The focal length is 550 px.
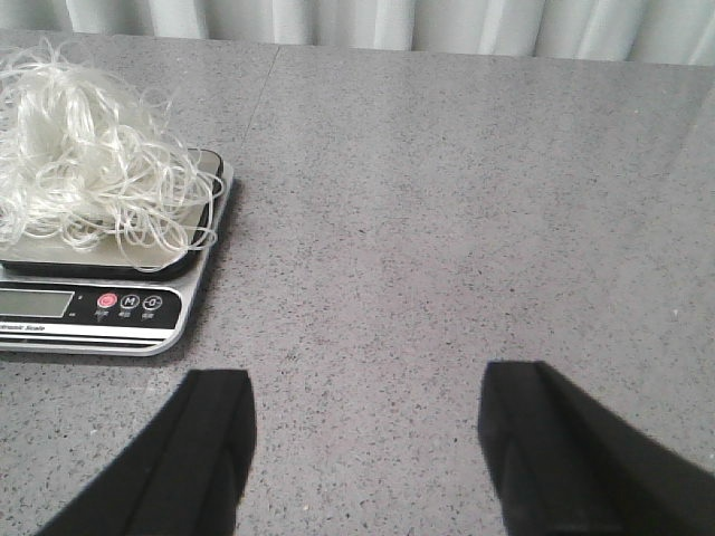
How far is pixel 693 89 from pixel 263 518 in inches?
26.24

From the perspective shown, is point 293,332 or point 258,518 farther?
point 293,332

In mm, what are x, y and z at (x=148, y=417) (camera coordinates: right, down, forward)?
(-120, 94, 323)

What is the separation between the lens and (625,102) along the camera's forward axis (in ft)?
2.050

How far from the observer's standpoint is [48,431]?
1.032 ft

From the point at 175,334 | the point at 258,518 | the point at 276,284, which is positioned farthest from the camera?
the point at 276,284

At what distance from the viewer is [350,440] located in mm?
316

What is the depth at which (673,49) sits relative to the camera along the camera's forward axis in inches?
27.98

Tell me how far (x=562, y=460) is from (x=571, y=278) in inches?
14.20

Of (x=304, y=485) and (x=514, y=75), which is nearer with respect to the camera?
(x=304, y=485)

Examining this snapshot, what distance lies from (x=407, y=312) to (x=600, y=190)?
9.39 inches

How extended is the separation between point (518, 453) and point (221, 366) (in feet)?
0.947

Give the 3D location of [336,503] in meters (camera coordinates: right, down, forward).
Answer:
(-0.009, 0.130, 0.290)

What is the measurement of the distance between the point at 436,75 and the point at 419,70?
2.2cm

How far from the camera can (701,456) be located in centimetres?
31.6

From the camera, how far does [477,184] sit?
501mm

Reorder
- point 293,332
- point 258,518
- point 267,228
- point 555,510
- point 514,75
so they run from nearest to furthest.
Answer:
1. point 555,510
2. point 258,518
3. point 293,332
4. point 267,228
5. point 514,75

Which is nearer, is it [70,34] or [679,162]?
[679,162]

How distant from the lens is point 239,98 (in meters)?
0.605

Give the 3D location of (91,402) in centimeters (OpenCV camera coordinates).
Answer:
(-15.6, 8.8, 32.9)

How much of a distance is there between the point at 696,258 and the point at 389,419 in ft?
0.948

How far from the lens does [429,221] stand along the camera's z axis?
462 mm

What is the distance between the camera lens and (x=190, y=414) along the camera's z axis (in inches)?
3.64
